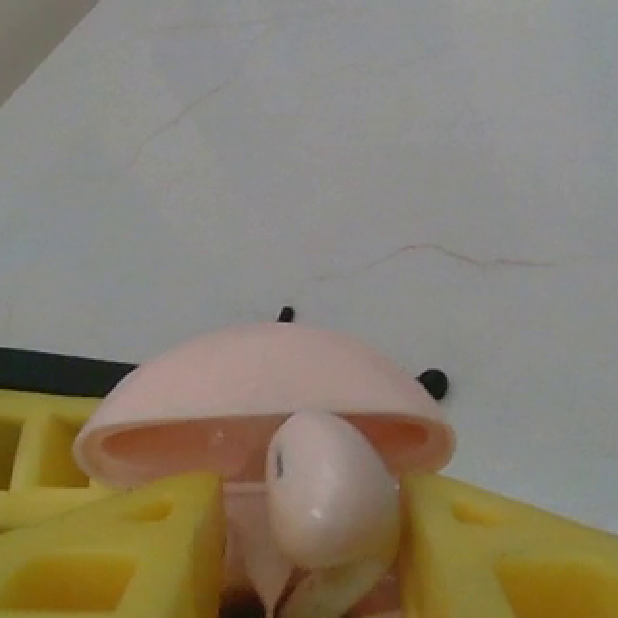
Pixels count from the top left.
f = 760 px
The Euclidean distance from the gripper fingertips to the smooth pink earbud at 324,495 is 1.9 centimeters.
